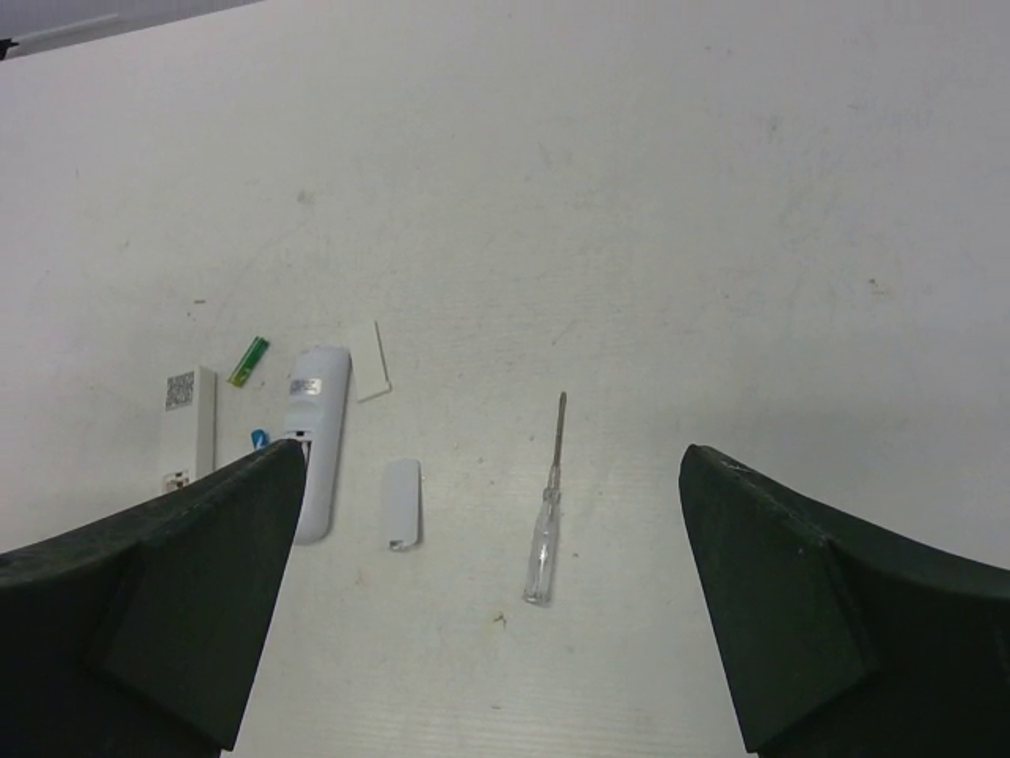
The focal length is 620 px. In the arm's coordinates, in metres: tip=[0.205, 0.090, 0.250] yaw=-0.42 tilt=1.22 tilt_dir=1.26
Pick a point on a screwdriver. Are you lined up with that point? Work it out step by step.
Screwdriver: at (548, 521)
Spot straight below the gripper: (614, 540)
Error right in the image: about -0.041 m
Error up in the image: about 0.013 m
Image right, in the arm's axes = (cos(yaw), sin(yaw)) = (cos(-0.42), sin(-0.42)) = (0.913, -0.408)
Image up, in the arm's axes = (-sin(yaw), cos(yaw)) = (0.408, 0.913)
Move = error right * image right + error up * image up = -0.041 * (0.913, -0.408) + 0.013 * (0.408, 0.913) = (-0.032, 0.029) m
New position = tip + move = (0.205, 0.090) + (-0.032, 0.029) = (0.173, 0.119) m
Distance to move = sqrt((-0.032)^2 + 0.029^2) = 0.043 m
Lined up (within 0.02 m)? 0.043 >= 0.02, so no
